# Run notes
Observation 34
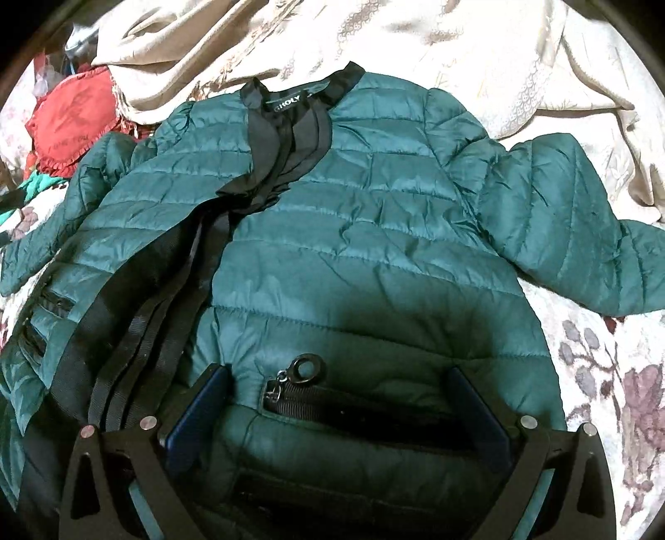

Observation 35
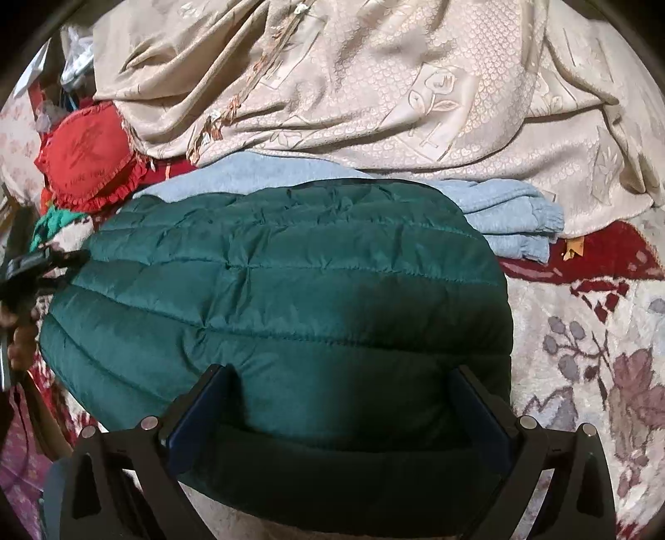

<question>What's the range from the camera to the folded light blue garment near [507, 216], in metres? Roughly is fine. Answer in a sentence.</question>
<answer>The range from the camera to the folded light blue garment near [507, 216] is 0.26 m.</answer>
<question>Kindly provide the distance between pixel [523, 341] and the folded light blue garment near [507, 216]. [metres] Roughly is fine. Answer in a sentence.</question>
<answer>A string stretched from pixel [523, 341] to the folded light blue garment near [507, 216] would measure 0.16 m.</answer>
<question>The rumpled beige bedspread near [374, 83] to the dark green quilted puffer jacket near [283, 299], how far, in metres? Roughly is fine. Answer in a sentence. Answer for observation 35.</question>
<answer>The segment joining the rumpled beige bedspread near [374, 83] and the dark green quilted puffer jacket near [283, 299] has a length of 0.39 m.</answer>
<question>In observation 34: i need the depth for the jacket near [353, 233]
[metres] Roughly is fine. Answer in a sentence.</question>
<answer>The distance between the lens and the jacket near [353, 233] is 0.16 m.</answer>
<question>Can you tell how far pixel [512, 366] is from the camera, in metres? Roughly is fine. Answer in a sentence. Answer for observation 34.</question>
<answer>The photo places pixel [512, 366] at a depth of 0.10 m.</answer>
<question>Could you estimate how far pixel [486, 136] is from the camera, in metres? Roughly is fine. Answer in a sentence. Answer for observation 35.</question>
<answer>From where the picture was taken, pixel [486, 136] is about 0.27 m away.</answer>
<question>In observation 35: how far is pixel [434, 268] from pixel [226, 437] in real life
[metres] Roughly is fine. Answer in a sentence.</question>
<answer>The Euclidean distance from pixel [226, 437] to pixel [434, 268] measures 0.13 m.</answer>
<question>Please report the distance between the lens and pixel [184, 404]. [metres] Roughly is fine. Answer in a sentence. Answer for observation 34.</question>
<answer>Relative to the camera, pixel [184, 404] sits at a depth of 0.07 m.</answer>
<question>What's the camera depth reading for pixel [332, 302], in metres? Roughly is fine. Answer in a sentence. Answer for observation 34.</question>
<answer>The depth of pixel [332, 302] is 0.12 m.</answer>
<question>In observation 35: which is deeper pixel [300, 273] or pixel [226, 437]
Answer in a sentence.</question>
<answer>Checking pixel [300, 273] against pixel [226, 437], the farther from the camera turns out to be pixel [300, 273].</answer>
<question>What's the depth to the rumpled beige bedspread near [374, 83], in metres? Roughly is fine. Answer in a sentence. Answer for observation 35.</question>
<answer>The rumpled beige bedspread near [374, 83] appears at a camera distance of 0.30 m.</answer>
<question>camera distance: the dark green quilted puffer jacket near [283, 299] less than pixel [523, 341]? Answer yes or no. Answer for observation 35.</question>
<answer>Yes.</answer>
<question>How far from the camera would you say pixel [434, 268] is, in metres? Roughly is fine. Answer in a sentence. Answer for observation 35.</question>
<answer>Pixel [434, 268] has a depth from the camera of 0.12 m.</answer>
